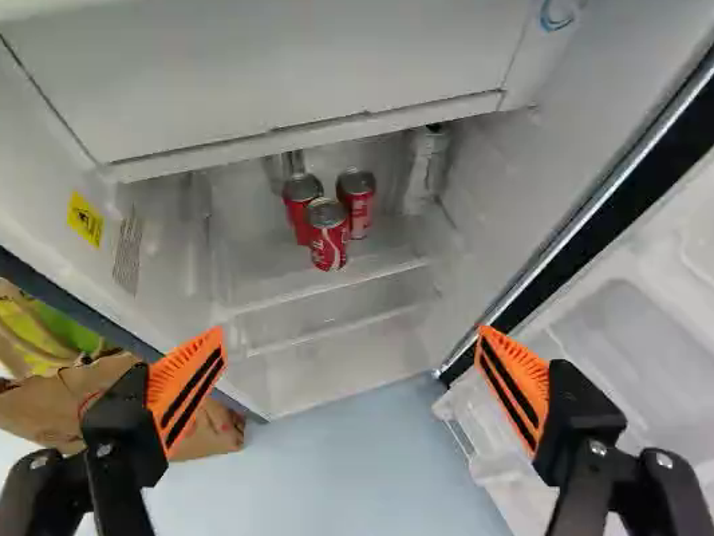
1. Estimate depth: pixel (269, 237). A rough figure will do. Answer in a sentence.
Looking through the camera, pixel (269, 237) is about 0.70 m away.
2. What's the distance between the small yellow label at (86, 217) and the flat white panel at (269, 62)? A rough figure will do. Answer in a sentence.
Taking depth into account, the small yellow label at (86, 217) and the flat white panel at (269, 62) are 0.16 m apart.
3. In this picture, how far from the camera is the small yellow label at (86, 217)? A rough figure will do. Answer in a sentence.
The distance from the camera to the small yellow label at (86, 217) comes out to 0.21 m.
4. which is deeper the flat white panel at (269, 62) or pixel (240, 152)
Answer in a sentence.
Out of the flat white panel at (269, 62) and pixel (240, 152), the one further from the camera is pixel (240, 152).
5. Distance of pixel (125, 233) from camera < 0.2 m? Yes or no?
no
6. How much is the distance from pixel (478, 308) to pixel (482, 492)? A rough figure will do. Tell me briefly.
Straight-line distance, pixel (478, 308) to pixel (482, 492): 0.41 m.
